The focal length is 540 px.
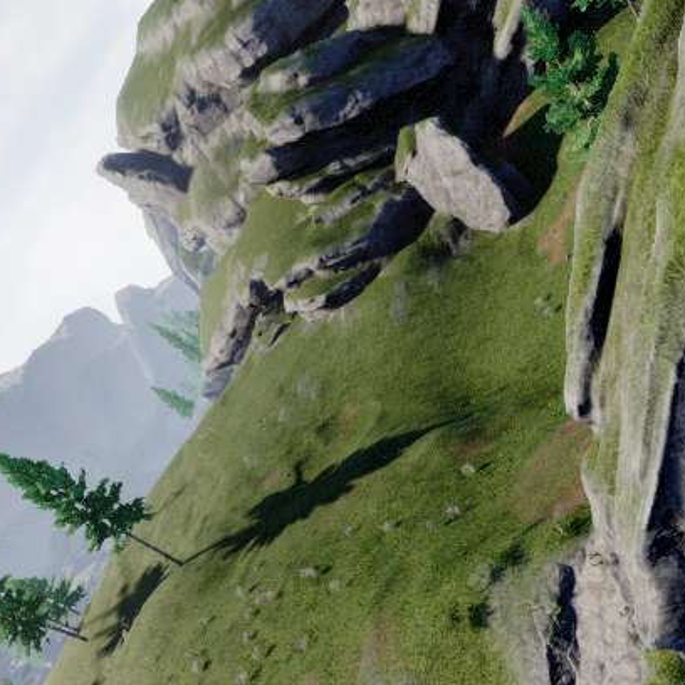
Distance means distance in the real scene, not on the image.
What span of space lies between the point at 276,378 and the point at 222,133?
38668 mm

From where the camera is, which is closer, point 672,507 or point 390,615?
point 672,507

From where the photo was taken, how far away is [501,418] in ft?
88.5

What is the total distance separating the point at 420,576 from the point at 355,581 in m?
4.81

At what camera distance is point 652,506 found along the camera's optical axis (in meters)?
7.97

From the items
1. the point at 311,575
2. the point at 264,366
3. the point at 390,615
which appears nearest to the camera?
the point at 390,615

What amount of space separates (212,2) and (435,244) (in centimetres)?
4470

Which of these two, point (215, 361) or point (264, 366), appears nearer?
point (264, 366)

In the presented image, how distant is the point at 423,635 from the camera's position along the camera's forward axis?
1476 centimetres

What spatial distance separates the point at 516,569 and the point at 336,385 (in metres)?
28.6

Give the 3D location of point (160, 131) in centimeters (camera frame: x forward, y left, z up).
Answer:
(7447, 2397, 2701)

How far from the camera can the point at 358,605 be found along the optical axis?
18.9 meters

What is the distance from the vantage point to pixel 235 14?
6350cm

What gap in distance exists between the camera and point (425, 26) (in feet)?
139

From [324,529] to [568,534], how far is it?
17.7 m

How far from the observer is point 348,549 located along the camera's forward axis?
2491 cm

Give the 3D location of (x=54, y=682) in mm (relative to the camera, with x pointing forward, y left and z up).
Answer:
(44979, 26501, -31177)

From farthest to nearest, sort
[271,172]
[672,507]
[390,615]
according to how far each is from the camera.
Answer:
[271,172] → [390,615] → [672,507]

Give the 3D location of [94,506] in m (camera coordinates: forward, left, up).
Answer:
(34.71, 16.73, -11.09)

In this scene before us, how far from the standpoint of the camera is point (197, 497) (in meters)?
46.3

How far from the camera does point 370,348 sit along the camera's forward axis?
135 ft

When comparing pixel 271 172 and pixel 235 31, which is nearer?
pixel 271 172

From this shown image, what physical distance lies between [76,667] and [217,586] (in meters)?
23.1
